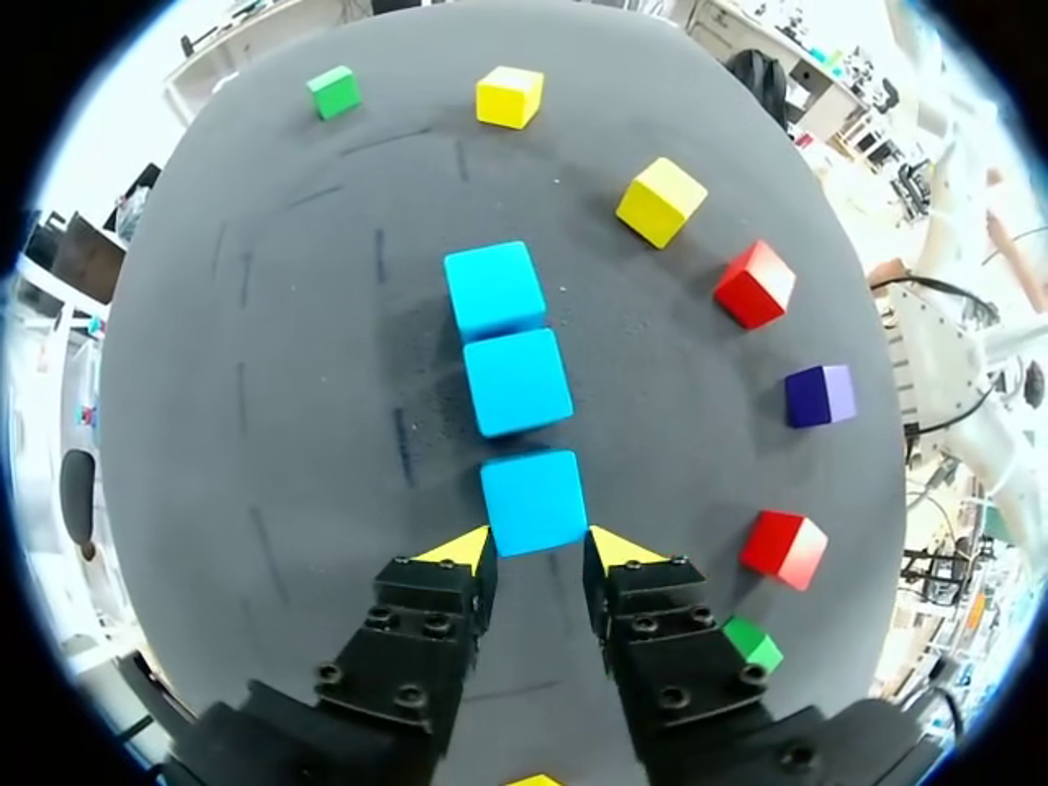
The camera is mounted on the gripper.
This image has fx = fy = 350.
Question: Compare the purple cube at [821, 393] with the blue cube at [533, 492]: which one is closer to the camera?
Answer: The blue cube is nearer the lens.

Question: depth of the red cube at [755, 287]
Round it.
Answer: 13 centimeters or so.

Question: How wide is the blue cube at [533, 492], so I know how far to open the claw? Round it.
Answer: Something like 3 centimeters.

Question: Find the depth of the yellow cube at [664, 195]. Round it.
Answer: 13 centimeters, roughly.

